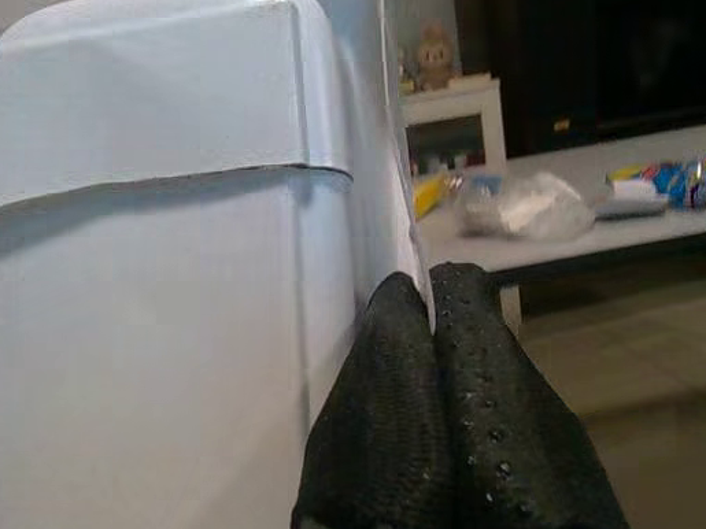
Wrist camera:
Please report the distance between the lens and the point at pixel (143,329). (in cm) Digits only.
8.7
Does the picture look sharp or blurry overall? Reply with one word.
Blurry
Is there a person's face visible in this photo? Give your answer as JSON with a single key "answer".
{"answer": "no"}
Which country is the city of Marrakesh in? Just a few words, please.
Morocco, in North Africa
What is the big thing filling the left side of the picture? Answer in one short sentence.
It is a large, smooth white object that looks like a plastic container with a lid-like top.
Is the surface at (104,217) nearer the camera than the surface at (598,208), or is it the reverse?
surface at (104,217)
